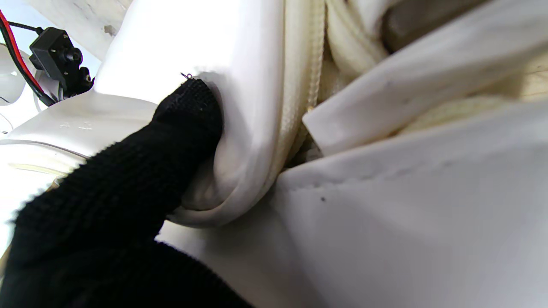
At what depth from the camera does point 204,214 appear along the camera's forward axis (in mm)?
83
